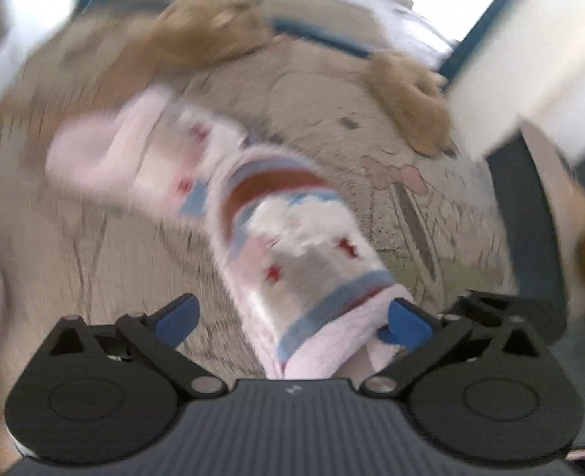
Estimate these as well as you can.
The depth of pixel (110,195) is 26.2 cm.
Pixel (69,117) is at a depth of 28.1 cm.
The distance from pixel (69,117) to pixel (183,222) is 23.3 cm.
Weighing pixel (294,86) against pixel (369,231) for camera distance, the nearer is pixel (369,231).
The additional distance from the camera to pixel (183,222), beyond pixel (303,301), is 10.9 cm.
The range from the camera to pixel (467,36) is 45.9 cm.
